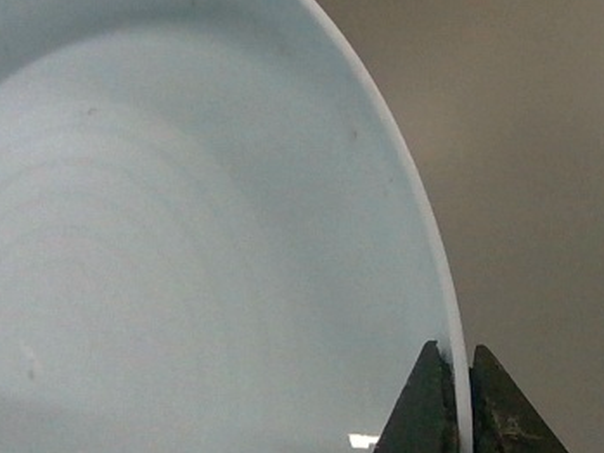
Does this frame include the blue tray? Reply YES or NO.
YES
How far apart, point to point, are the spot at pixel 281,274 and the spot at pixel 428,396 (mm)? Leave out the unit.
45
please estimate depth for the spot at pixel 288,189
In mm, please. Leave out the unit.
121
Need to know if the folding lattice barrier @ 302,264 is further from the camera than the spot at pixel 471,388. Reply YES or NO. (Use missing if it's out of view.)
missing
